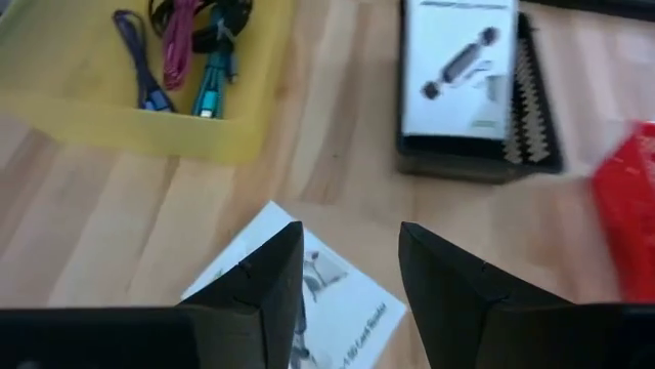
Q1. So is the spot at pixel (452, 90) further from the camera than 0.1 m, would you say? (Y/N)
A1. Y

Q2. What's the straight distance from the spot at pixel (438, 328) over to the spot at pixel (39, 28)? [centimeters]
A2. 32.2

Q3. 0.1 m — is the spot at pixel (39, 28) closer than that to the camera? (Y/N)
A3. N

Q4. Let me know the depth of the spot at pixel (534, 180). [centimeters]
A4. 27.1

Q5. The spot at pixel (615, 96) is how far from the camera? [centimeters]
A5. 31.6

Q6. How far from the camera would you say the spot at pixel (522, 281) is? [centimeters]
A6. 6.7

